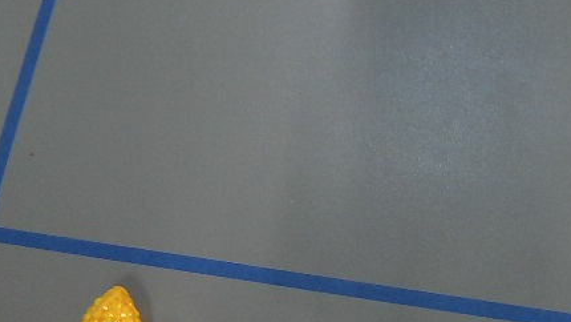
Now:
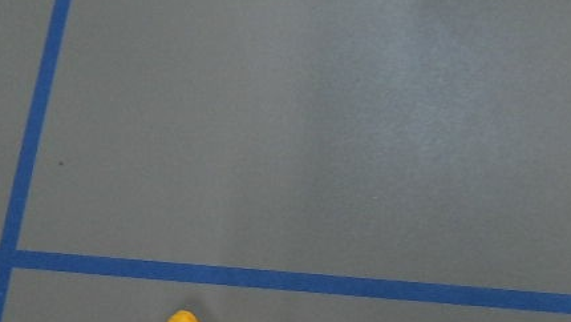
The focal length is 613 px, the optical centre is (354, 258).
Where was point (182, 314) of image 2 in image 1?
[117, 289]
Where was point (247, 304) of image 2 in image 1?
[175, 284]
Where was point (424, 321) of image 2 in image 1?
[320, 308]
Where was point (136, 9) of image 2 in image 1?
[105, 27]
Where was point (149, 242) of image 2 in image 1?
[98, 227]
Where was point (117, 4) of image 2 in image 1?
[90, 21]
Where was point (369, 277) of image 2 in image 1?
[279, 268]
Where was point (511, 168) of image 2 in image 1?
[407, 184]
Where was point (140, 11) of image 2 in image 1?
[108, 28]
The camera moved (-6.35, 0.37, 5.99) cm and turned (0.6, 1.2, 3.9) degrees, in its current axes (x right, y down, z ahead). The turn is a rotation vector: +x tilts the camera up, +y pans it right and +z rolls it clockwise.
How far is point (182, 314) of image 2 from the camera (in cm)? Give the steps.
Same point in image 1: (117, 289)
Lens distortion: small
Without the rotation = (117, 289) rotated by (-0.6, -1.2, -3.9) degrees = (105, 312)
Shift in x = 105 - 182 = -77 px
Pixels from centre = 105 - 354 = -249 px
Depth = (focal length * move right - pixels from centre * move ahead) / shift = (613 * (-6.35) - (-249) * 5.99) / (-77) = (-3892.55 - (-1491.51)) / (-77) = -2401.04 / (-77) = 31.2 cm
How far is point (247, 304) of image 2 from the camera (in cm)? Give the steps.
Same point in image 1: (175, 284)
Lens distortion: small
Without the rotation = (175, 284) rotated by (-0.6, -1.2, -3.9) degrees = (163, 303)
Shift in x = 163 - 247 = -84 px
Pixels from centre = 163 - 354 = -191 px
Depth = (focal length * move right - pixels from centre * move ahead) / shift = (613 * (-6.35) - (-191) * 5.99) / (-84) = (-3892.55 - (-1144.09)) / (-84) = -2748.46 / (-84) = 32.7 cm
